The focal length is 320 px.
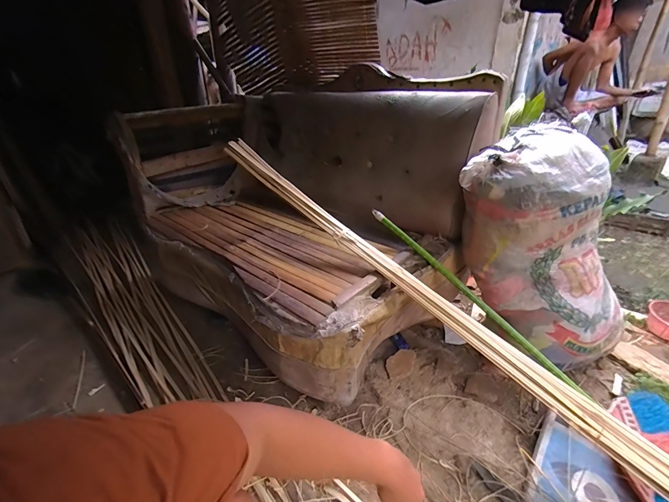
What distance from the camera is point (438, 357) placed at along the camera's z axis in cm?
103.2

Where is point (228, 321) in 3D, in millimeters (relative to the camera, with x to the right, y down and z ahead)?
(-375, 249, 1139)

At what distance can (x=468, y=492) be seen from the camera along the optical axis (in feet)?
2.268

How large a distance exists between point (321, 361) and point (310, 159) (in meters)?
0.826

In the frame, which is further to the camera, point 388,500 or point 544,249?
point 544,249

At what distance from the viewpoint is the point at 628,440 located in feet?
2.057

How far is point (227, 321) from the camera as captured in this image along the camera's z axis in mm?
1141

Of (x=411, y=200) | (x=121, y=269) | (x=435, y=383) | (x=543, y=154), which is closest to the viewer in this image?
(x=543, y=154)

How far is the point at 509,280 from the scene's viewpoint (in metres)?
0.903

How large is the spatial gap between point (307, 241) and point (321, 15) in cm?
85.7

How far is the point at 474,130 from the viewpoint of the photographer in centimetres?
88.9

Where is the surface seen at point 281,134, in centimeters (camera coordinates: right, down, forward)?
(-23.4, -51.2, 142.0)

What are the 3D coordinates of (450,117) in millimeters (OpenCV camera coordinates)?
(331, -382, 922)

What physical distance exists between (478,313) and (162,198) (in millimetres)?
1283

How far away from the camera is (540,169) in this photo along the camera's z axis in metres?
0.715

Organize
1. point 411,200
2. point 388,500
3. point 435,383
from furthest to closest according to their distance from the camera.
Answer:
1. point 411,200
2. point 435,383
3. point 388,500

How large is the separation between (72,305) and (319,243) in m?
0.995

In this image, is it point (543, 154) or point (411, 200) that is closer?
point (543, 154)

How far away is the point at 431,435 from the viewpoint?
805 mm

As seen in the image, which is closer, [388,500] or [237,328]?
[388,500]

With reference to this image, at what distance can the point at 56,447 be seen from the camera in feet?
0.601

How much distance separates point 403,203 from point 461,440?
0.693 m

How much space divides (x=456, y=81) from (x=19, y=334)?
5.354 feet
